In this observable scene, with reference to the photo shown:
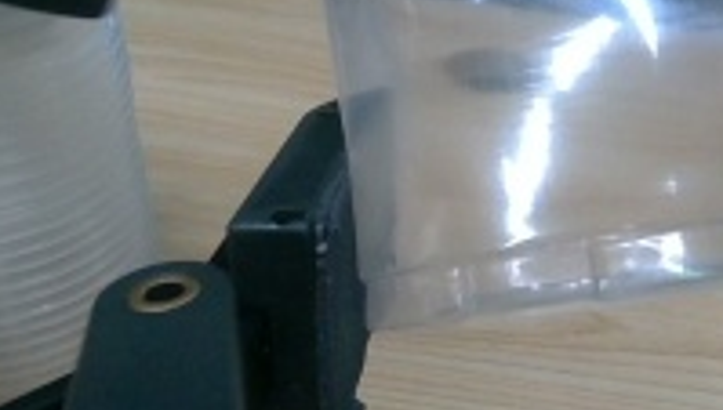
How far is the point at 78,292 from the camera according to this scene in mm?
226

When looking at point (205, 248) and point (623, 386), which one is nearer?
point (623, 386)

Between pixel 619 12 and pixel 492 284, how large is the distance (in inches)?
1.09

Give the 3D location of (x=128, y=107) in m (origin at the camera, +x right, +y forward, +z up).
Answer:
(-0.061, 0.223, 0.027)

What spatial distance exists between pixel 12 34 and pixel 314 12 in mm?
274

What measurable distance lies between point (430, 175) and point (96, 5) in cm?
3.5

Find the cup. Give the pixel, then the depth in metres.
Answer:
(546, 27), 0.071 metres

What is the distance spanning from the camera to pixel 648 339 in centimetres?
24.3

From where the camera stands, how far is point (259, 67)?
1.273ft

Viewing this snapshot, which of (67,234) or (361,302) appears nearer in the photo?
(361,302)

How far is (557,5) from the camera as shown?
70mm

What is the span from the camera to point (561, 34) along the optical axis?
0.231ft

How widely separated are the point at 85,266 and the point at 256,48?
204 millimetres

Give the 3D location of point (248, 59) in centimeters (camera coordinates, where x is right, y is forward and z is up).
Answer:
(-5.4, 39.5, 7.1)

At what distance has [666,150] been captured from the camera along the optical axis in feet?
0.229

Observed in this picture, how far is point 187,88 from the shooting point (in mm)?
369

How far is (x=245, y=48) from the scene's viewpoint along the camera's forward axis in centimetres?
40.5

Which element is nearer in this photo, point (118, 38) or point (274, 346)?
point (274, 346)
